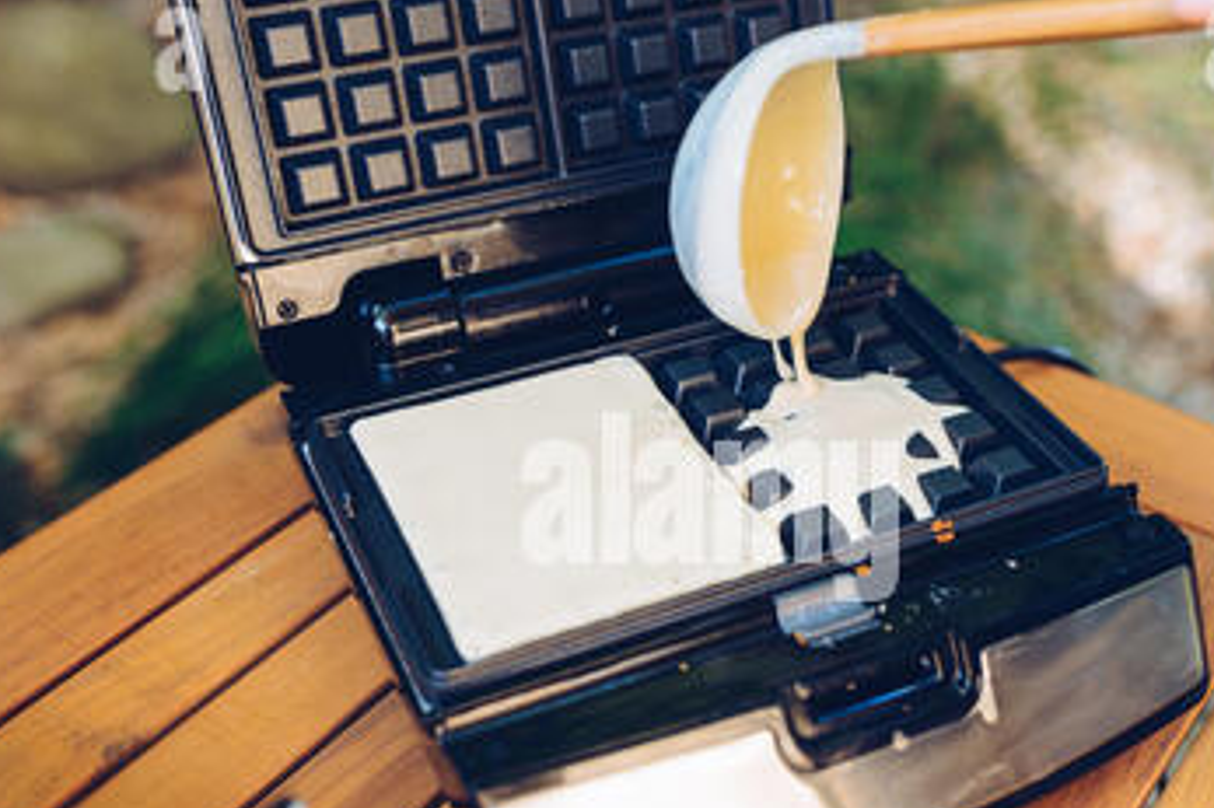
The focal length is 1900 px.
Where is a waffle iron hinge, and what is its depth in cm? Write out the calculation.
Position in the image: (519, 309)
Edge pixels: (372, 337), (680, 278)
Size in pixels = sqrt((680 - 372)^2 + (337 - 278)^2) = 314 px
Real size: about 11.0 cm
Depth = focal length * real size / size in pixels = 1900 * 11.0 / 314 = 66.6 cm
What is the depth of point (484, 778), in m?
0.52
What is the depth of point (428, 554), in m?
0.57
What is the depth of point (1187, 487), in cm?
70.2
